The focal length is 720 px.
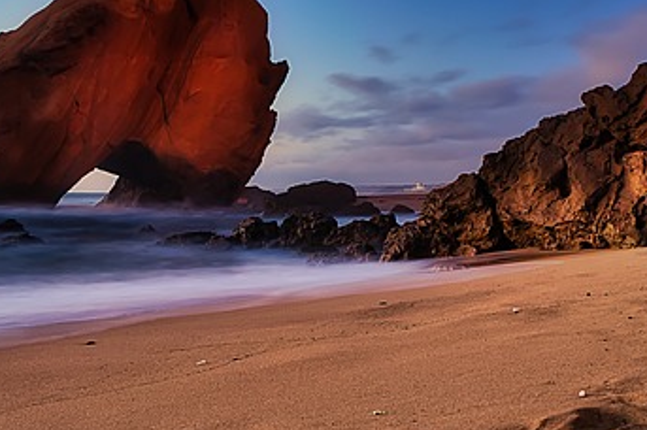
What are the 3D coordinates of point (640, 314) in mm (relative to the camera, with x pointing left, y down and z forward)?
(-1763, 552, 3909)

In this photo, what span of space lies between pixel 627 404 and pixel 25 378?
9.92 feet

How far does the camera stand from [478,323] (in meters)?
4.18

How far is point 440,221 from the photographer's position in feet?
39.1

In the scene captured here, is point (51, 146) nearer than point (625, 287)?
No

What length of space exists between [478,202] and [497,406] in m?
9.41

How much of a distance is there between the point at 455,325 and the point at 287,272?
7930mm

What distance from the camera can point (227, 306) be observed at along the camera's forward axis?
7506mm

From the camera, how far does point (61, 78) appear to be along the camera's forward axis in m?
30.4

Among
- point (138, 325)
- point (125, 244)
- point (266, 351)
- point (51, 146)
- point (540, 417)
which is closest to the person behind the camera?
point (540, 417)

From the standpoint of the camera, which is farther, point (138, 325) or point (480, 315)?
point (138, 325)

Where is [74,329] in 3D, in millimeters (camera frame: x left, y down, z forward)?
(2162, 997, 6197)

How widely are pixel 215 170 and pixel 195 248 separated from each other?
68.6 feet

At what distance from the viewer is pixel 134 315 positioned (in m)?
7.21

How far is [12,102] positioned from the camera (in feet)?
99.2

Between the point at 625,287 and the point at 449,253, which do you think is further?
the point at 449,253

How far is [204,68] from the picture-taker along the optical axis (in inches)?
1398

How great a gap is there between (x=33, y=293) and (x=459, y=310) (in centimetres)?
768

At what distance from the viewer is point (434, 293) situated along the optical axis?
6083 mm

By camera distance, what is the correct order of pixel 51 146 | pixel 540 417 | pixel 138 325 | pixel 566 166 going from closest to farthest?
pixel 540 417, pixel 138 325, pixel 566 166, pixel 51 146

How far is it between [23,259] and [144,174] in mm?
23417

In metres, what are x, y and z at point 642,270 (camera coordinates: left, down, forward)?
(-2.62, 0.46, 5.81)

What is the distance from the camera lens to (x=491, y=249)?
1125cm
